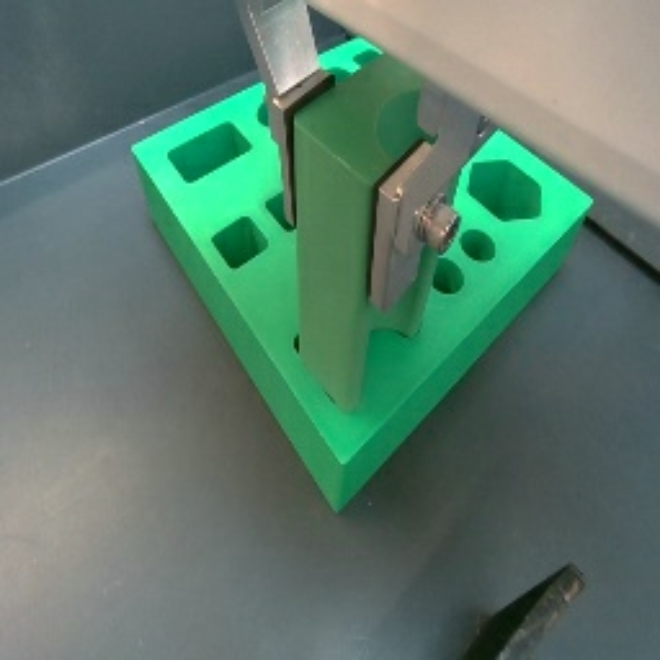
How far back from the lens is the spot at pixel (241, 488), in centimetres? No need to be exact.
22cm

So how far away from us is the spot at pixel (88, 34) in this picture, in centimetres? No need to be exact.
33cm

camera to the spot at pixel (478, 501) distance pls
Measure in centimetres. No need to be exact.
22cm

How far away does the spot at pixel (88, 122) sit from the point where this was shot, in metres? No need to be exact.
0.36m

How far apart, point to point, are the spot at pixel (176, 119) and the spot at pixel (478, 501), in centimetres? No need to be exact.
36cm

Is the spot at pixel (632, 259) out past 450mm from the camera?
no

